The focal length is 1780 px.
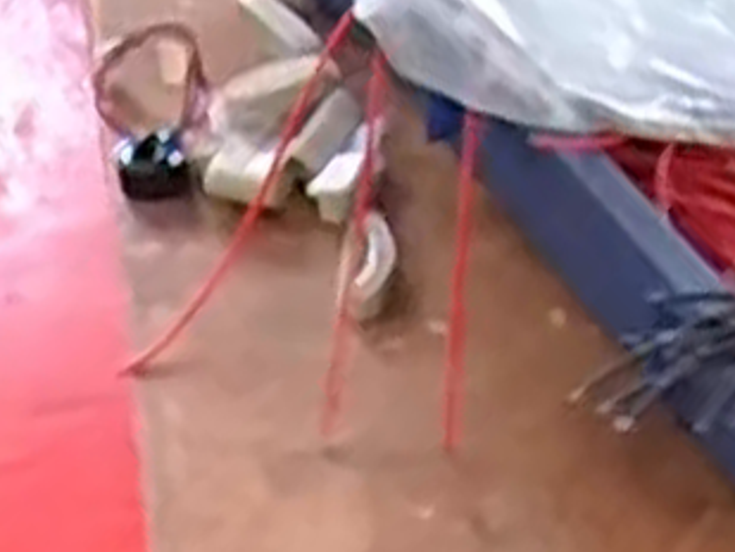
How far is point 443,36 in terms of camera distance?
560mm

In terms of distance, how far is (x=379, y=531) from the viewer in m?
0.55

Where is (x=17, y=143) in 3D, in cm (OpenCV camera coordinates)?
(-13.7, -5.2, 70.9)

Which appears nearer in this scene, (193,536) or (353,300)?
(193,536)

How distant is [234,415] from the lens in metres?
0.58

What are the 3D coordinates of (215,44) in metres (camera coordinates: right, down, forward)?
(-0.063, -0.096, 0.737)

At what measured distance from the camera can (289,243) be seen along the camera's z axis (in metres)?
0.63

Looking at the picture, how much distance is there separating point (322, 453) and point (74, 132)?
0.21 m

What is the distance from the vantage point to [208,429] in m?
0.58

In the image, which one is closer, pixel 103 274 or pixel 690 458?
pixel 690 458

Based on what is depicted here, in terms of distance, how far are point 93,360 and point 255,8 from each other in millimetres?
179

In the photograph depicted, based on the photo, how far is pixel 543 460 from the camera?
559 mm

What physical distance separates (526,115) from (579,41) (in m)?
0.03

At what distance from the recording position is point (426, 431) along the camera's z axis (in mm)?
569

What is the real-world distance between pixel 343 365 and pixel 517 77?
0.362 feet

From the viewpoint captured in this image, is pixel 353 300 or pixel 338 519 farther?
pixel 353 300

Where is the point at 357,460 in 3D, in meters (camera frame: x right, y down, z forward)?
(-0.003, 0.058, 0.562)

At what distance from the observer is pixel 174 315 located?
616 millimetres

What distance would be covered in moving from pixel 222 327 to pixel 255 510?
0.274ft

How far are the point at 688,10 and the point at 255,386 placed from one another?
0.19 meters

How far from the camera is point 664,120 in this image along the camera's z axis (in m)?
0.55
